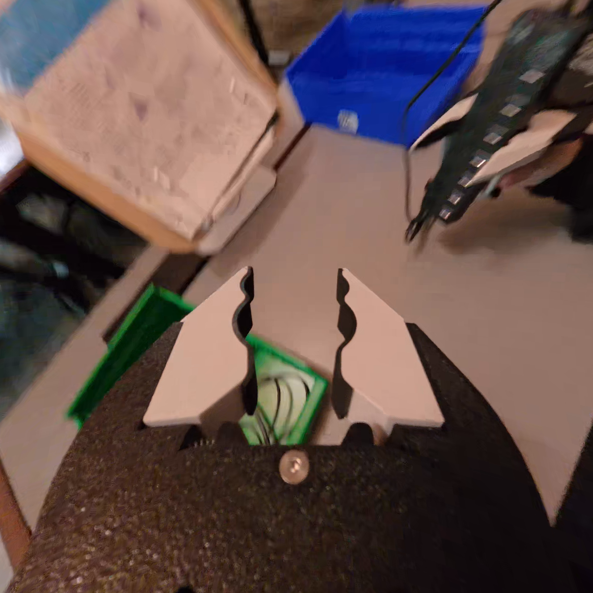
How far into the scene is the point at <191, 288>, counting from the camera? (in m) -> Roughly 0.491 m from the viewpoint.
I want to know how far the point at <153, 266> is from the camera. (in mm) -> Depth: 543 mm.
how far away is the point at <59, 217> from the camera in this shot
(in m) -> Maybe 2.105 m.
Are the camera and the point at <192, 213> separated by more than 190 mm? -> yep
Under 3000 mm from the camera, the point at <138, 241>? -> yep
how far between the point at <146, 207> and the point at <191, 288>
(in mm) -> 178 mm
